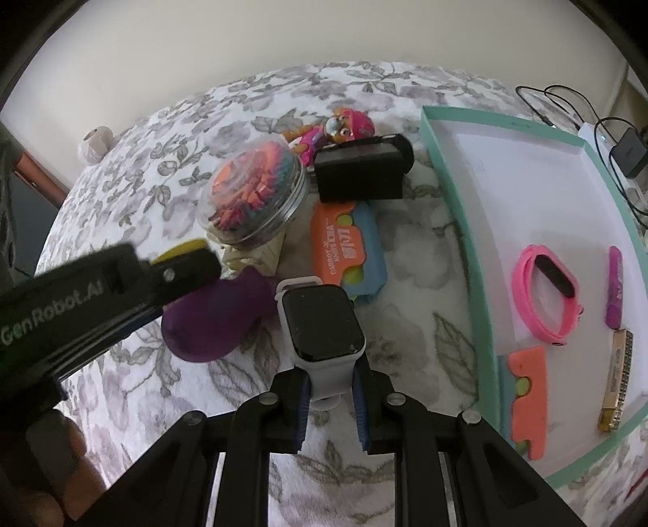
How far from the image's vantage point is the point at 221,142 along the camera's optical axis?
0.237m

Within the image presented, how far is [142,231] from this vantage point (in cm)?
21.3

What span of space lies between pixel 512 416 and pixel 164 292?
175 millimetres

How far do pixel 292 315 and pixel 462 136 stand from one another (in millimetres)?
219

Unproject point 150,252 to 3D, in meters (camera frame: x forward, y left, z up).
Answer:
(0.198, 0.175, 0.033)

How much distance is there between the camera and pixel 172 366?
0.509 feet

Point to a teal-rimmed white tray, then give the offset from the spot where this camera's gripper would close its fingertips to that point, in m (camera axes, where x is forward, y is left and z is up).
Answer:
(457,219), offset (0.007, -0.079, 0.078)

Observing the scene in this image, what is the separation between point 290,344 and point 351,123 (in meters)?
0.168

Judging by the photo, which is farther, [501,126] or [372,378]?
[501,126]

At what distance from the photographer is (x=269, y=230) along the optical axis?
0.392 ft

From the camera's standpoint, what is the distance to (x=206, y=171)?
22.1cm

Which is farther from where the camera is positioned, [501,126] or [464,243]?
[501,126]

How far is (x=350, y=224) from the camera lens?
0.146 m

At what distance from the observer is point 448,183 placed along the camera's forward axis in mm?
141

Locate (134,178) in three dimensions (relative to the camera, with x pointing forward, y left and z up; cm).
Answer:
(26.6, 29.4, 16.1)

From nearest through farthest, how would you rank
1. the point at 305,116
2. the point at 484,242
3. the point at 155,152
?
the point at 484,242
the point at 305,116
the point at 155,152

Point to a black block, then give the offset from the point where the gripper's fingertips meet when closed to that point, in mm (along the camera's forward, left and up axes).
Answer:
(360, 174), offset (1, -17, 99)

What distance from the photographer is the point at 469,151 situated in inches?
6.71

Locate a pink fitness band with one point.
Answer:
(546, 300)

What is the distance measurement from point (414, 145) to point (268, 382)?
0.217 meters
